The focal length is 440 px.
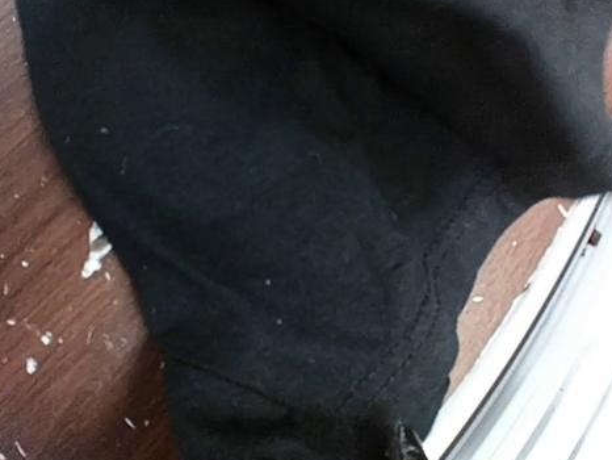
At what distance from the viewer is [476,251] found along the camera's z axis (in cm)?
13.1

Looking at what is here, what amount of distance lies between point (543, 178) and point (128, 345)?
0.139m

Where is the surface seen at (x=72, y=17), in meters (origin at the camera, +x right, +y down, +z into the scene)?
(-0.066, -0.058, 0.103)

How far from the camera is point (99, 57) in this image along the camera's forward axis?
0.342ft

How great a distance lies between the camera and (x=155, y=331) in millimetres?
103

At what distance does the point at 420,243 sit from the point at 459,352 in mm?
39

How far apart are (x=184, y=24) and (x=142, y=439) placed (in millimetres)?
112

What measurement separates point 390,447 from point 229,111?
0.092m

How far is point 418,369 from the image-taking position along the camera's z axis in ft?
0.381

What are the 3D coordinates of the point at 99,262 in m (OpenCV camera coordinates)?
(-0.051, 0.008, 0.102)

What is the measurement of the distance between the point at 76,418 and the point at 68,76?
8.8cm

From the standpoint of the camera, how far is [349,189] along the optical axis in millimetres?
121

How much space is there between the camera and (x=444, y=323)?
12.2 centimetres

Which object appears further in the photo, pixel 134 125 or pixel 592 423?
pixel 592 423

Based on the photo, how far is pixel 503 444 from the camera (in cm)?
13.5

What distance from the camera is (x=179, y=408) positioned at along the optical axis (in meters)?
0.101

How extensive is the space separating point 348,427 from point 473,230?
0.229 ft

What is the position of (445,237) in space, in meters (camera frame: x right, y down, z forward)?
(0.041, 0.002, 0.126)

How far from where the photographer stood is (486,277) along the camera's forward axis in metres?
0.138

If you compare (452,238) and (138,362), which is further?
(452,238)
